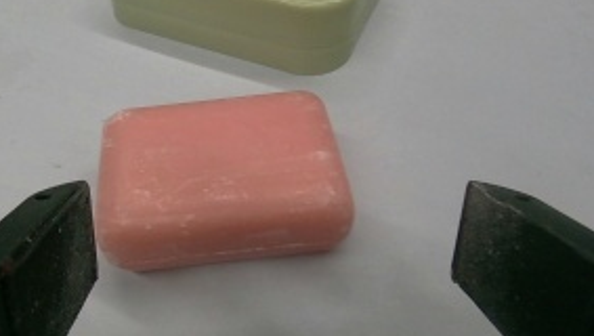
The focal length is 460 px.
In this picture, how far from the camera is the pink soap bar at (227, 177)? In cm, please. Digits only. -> 13.4
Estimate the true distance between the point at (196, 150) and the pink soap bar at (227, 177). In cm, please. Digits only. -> 1.4
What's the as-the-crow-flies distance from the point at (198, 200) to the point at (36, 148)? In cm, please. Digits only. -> 9.0
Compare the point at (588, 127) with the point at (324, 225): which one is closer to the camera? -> point at (324, 225)
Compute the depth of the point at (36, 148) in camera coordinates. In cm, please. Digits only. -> 17.3
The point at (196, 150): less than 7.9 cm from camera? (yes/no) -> No.
